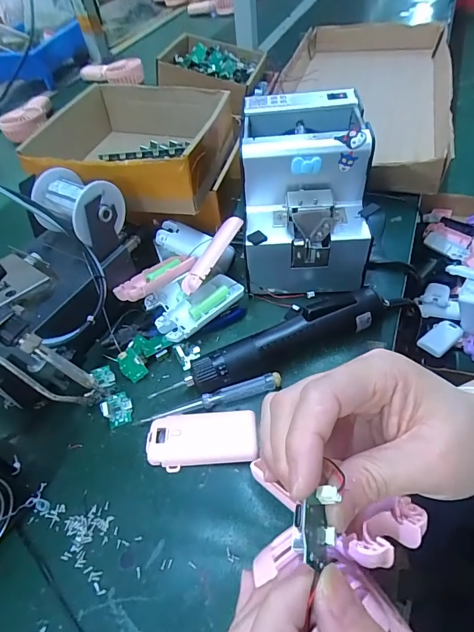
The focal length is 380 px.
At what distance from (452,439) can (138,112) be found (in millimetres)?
560

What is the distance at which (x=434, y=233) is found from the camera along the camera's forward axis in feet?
2.86

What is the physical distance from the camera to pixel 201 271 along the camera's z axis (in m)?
0.39

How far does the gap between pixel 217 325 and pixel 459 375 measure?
0.47 m

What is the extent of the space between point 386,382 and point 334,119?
0.34 meters

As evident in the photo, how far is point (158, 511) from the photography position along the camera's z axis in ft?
1.00

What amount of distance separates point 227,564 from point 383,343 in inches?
9.54

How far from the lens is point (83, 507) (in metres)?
0.31

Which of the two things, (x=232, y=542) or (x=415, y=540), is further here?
(x=232, y=542)

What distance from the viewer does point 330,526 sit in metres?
0.16

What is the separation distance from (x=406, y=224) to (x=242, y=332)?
0.27m

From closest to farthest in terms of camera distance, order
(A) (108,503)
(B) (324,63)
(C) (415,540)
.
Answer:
(C) (415,540), (A) (108,503), (B) (324,63)

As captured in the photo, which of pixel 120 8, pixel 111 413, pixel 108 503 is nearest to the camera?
pixel 108 503

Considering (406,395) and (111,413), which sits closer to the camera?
(406,395)

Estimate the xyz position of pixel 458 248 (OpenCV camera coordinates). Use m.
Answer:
(0.491, -0.148, 0.847)

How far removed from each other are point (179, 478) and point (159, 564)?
0.06m

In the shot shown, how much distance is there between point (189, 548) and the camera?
0.942 feet

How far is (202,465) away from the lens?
1.053ft

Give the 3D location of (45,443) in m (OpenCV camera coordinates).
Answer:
(-0.175, 0.116, 0.349)

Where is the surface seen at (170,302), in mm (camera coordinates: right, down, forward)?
(-74, -15, 426)

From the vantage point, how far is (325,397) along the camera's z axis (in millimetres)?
164

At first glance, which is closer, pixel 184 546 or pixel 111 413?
pixel 184 546

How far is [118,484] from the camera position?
32.1 cm
